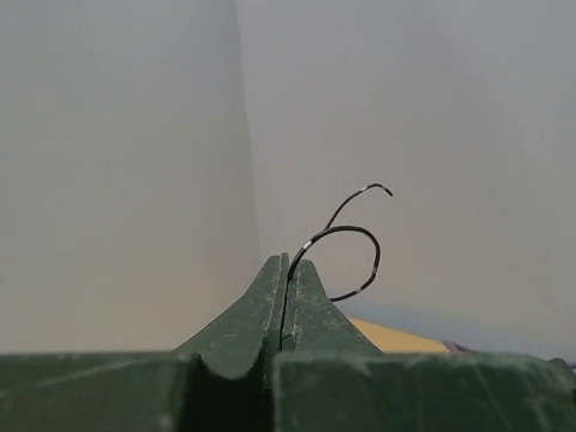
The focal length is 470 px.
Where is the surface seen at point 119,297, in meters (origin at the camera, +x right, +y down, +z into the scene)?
(-0.268, 0.130, 0.765)

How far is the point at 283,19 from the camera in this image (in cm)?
84.7

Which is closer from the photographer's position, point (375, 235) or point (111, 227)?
point (111, 227)

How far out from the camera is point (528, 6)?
0.65m

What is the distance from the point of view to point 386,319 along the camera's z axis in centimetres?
98.5

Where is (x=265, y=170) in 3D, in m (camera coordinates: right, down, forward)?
(-0.046, -0.095, 0.997)

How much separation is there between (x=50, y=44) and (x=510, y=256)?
0.77 meters

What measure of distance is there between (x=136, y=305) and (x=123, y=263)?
86 mm

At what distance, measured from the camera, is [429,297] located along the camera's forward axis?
0.91 metres

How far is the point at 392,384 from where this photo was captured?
0.03 m

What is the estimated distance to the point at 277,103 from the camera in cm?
91.8

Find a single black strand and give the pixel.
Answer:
[345,229]

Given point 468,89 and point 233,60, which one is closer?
point 468,89

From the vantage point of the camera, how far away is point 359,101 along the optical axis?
0.83m

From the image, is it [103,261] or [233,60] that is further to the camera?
[233,60]

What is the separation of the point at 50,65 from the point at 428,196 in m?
0.62

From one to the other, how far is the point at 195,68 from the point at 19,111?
31.8cm

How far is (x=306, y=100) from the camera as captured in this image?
885 mm
